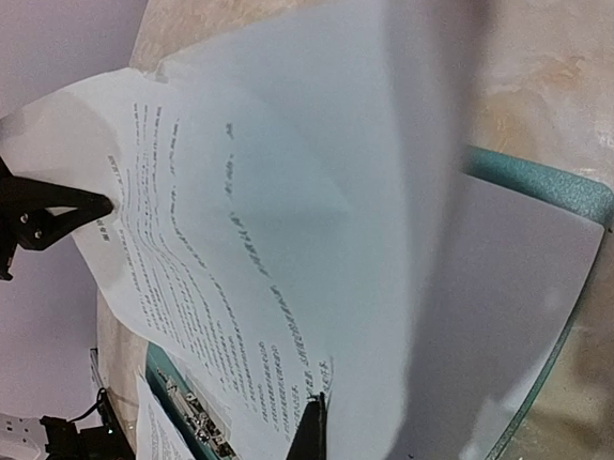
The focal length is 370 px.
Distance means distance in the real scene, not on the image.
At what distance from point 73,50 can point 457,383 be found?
65.6 centimetres

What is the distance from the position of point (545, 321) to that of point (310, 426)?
0.078m

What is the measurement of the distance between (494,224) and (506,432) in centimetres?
7.3

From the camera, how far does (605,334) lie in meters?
0.080

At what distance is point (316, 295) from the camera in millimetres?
155

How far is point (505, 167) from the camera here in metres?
0.107

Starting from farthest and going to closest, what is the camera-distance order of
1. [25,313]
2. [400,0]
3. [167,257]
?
[25,313]
[167,257]
[400,0]

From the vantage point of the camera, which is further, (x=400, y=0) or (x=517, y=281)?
(x=400, y=0)

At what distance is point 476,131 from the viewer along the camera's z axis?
11.5cm

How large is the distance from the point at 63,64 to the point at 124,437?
1.989 feet

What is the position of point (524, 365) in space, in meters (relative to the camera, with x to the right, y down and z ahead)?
(0.070, 0.044, 0.099)

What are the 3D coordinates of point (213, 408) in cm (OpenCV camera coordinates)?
(-6.8, 12.7, 23.4)

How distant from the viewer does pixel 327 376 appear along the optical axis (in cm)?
14.9

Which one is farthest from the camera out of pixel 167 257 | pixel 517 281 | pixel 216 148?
pixel 167 257

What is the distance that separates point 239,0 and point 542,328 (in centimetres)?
28.7

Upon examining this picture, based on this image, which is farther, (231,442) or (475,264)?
(231,442)

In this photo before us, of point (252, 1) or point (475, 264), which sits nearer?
point (475, 264)

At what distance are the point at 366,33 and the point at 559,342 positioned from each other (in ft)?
0.486

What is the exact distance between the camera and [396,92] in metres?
0.135

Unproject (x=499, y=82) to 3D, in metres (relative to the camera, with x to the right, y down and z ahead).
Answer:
(0.067, -0.051, 0.108)

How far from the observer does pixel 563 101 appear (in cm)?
9.2

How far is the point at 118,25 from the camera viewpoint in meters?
0.495

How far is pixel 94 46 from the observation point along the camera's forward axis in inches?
19.04
